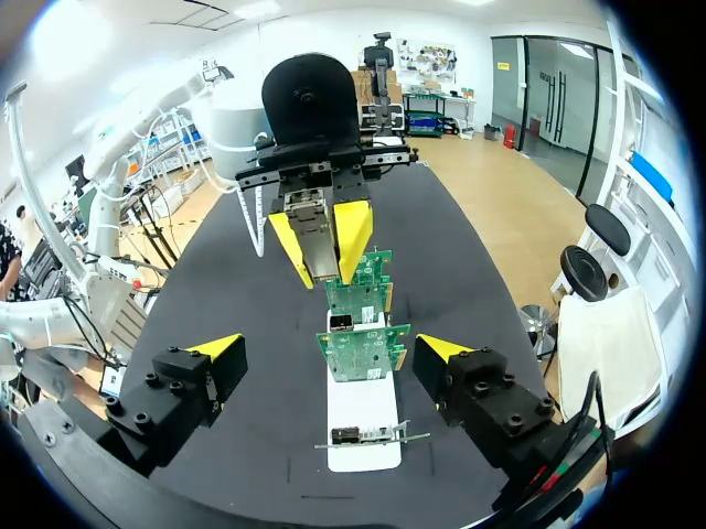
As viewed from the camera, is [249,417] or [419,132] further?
[419,132]

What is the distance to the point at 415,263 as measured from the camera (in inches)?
15.06

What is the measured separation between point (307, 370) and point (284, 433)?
0.090 meters

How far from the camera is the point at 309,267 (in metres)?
0.106

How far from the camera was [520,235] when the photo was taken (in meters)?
1.433

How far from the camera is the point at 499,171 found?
2.226 metres

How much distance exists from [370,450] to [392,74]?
3838 mm

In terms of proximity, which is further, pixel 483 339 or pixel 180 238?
pixel 180 238

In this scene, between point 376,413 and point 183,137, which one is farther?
point 183,137

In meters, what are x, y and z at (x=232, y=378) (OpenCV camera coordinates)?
(-0.046, 0.053, 0.084)

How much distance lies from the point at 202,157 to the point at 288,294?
4621mm

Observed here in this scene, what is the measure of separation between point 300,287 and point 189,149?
15.544 feet

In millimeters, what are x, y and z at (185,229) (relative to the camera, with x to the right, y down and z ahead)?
(-1604, -288, 2069)

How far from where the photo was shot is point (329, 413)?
0.223 meters

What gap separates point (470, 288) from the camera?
0.329 meters

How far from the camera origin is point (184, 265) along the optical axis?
1.500 feet

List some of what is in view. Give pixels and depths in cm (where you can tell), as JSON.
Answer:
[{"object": "boards", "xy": [359, 320]}, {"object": "module", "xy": [311, 244], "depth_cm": 9.4}]

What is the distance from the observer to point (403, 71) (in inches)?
109.90
